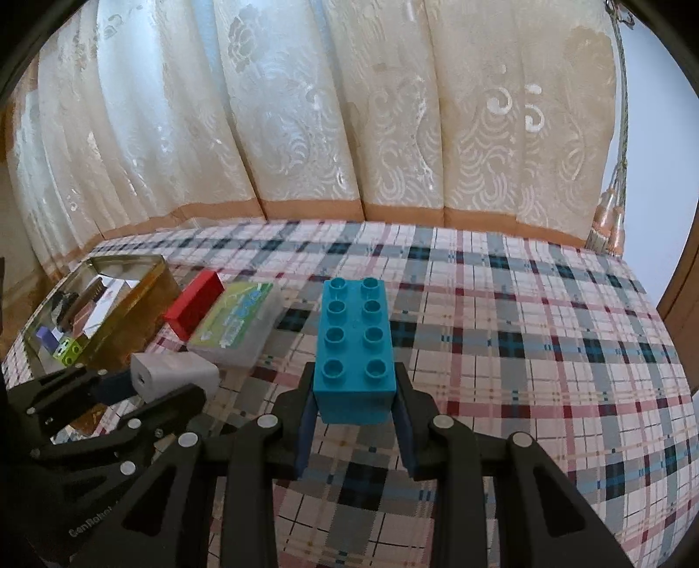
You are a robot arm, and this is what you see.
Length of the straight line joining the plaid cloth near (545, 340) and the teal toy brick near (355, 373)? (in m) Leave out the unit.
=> 0.163
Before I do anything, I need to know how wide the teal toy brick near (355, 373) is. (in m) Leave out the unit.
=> 0.031
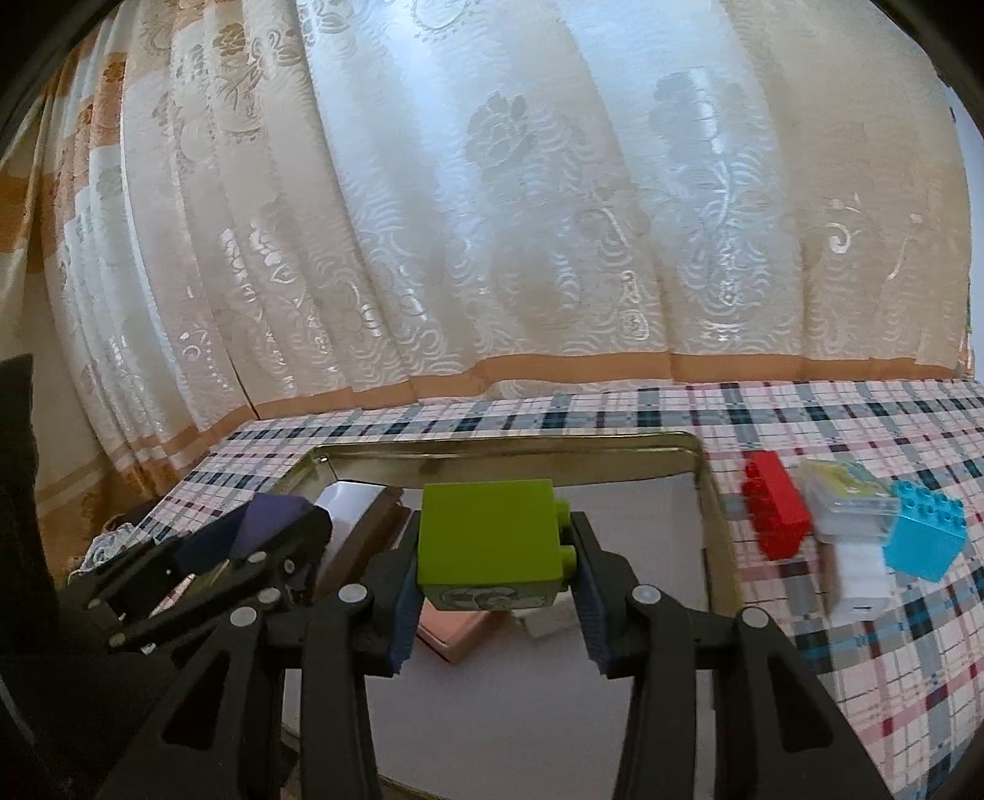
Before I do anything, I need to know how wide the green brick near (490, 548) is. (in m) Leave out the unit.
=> 0.037
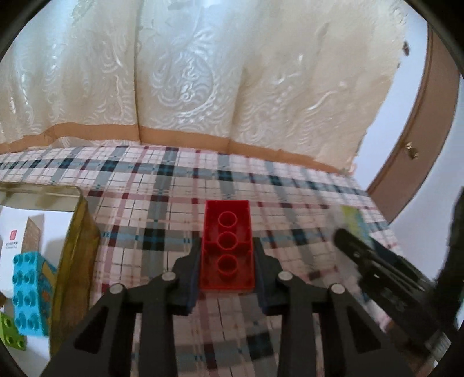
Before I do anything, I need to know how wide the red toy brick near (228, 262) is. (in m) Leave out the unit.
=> 0.030
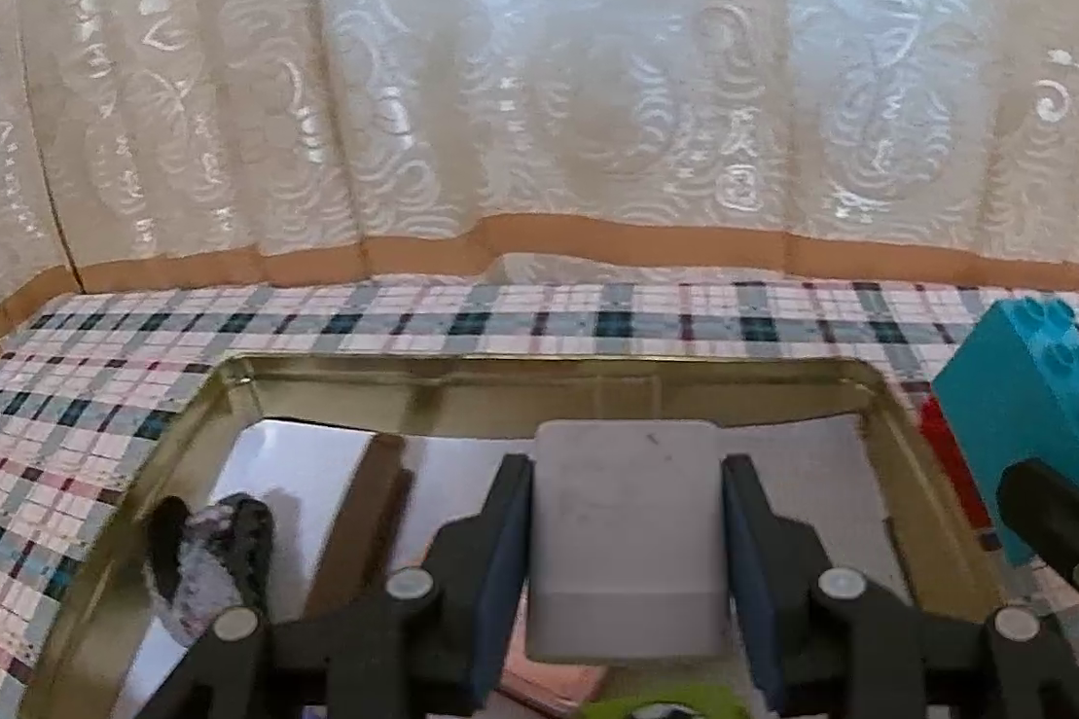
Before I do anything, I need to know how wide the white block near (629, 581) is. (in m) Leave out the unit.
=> 0.035
